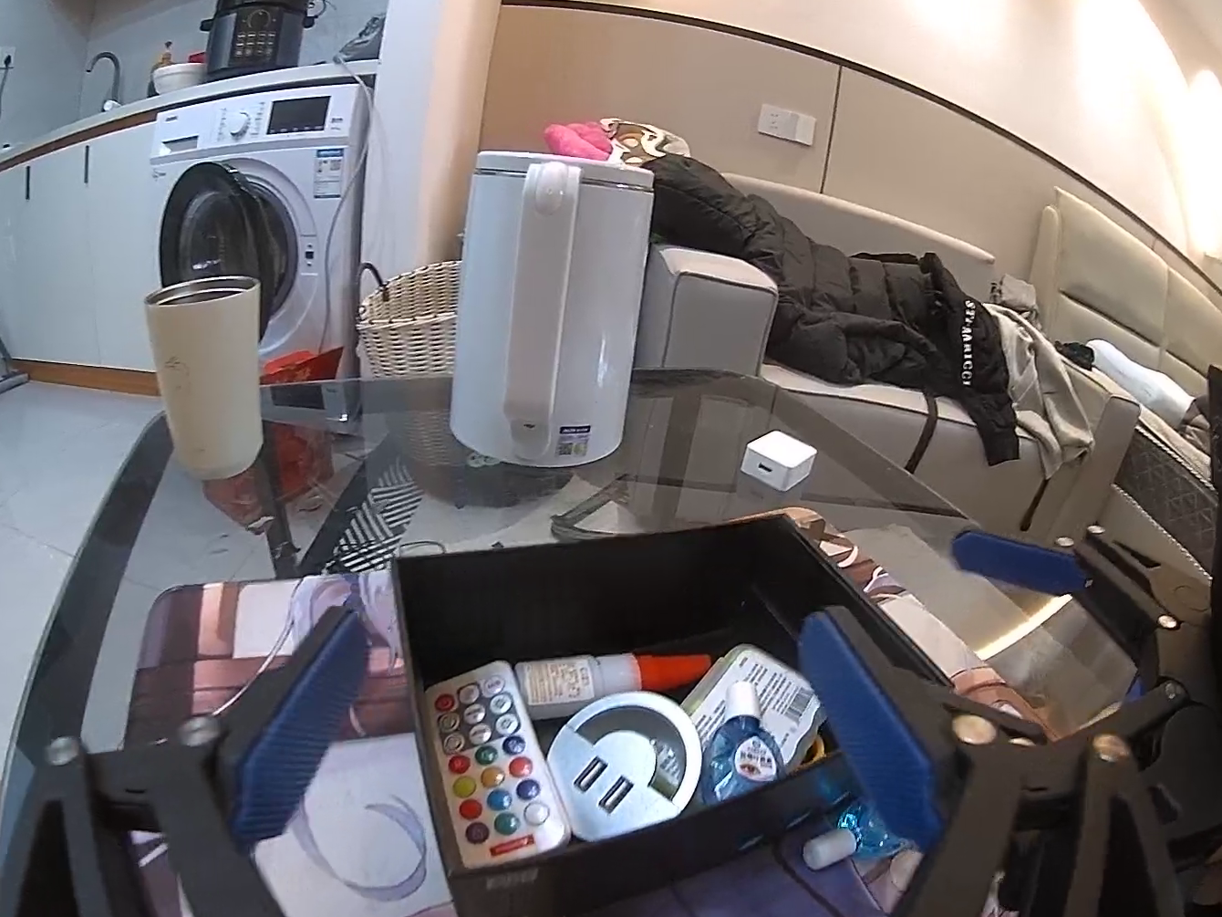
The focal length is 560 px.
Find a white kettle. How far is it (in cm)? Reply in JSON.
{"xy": [557, 232], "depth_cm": 29.1}
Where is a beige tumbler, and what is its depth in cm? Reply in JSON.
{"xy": [203, 322], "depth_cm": 27.7}
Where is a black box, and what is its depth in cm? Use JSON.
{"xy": [715, 589], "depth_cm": 25.5}
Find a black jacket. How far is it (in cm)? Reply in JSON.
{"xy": [866, 317], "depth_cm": 102.6}
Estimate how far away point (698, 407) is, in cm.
57.1
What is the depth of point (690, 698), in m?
0.208
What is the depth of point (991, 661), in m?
0.265
